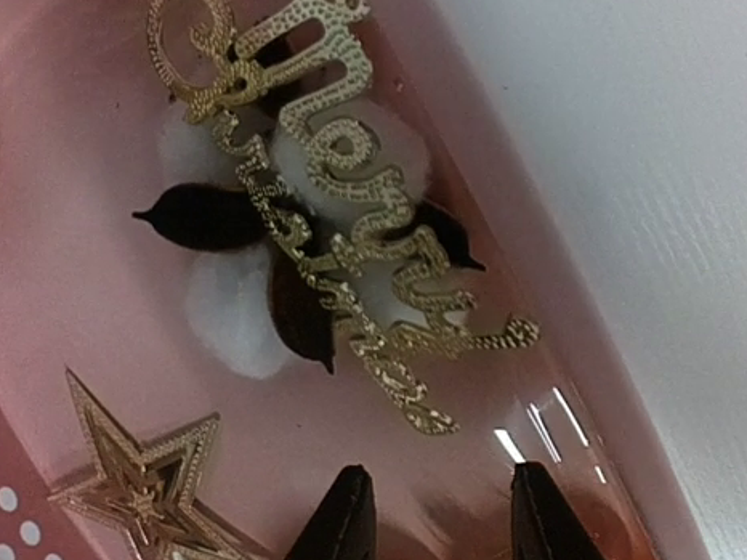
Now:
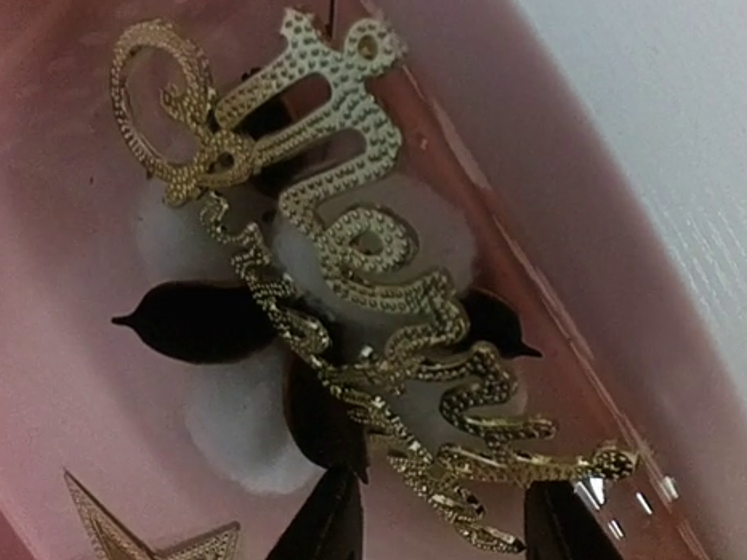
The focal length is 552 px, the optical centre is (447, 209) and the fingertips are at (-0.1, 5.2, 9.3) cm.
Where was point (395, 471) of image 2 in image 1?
[355, 355]
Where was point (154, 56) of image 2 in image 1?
[188, 1]
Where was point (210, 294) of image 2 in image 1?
[217, 194]
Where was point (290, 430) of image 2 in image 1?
[272, 318]
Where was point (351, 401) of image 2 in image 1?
[323, 289]
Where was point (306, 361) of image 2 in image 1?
[289, 255]
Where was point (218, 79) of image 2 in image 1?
[240, 20]
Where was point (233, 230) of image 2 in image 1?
[240, 142]
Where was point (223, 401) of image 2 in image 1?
[219, 287]
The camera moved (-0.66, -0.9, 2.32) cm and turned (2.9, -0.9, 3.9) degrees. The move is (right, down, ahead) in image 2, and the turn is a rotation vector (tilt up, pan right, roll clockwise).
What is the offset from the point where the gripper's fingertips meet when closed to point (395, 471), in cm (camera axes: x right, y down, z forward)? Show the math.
Same point in image 1: (355, 355)
Lens distortion: too large to triangulate
Estimated depth ≈ 11.2 cm
Right of the camera ≈ -1.1 cm
Down from the camera ≈ 5.8 cm
From the fingertips = (right, down, depth) - fingertips = (-1.1, 5.8, 11.2) - (-0.1, 5.2, 9.3) = (-1.0, 0.6, 1.9) cm
Between the fingers? maybe
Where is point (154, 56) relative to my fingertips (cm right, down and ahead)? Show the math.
Same point in image 1: (188, 1)
Lens distortion: too large to triangulate
Estimated depth ≈ 8.6 cm
Right of the camera ≈ -5.2 cm
Down from the camera ≈ -2.7 cm
From the fingertips = (right, down, depth) - fingertips = (-5.2, -2.7, 8.6) - (-0.1, 5.2, 9.3) = (-5.1, -7.9, -0.7) cm
Between the fingers? no
